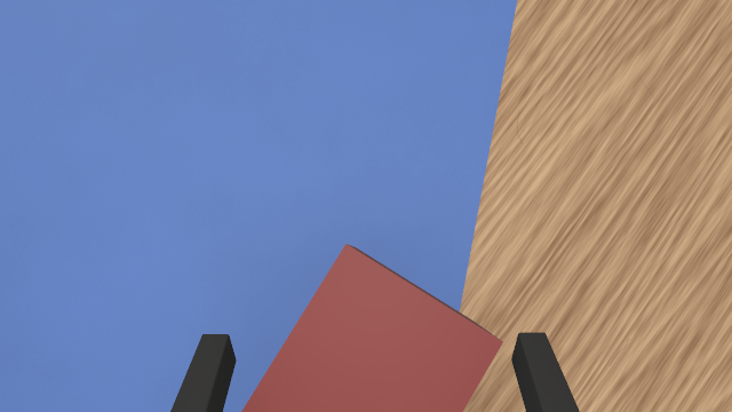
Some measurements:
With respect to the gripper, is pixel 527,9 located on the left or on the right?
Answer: right
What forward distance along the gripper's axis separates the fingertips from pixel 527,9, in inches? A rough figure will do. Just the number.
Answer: 4
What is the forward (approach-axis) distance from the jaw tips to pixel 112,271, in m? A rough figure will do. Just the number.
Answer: 0.04
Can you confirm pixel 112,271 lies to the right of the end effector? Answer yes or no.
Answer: No
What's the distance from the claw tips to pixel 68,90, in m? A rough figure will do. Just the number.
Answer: 0.13
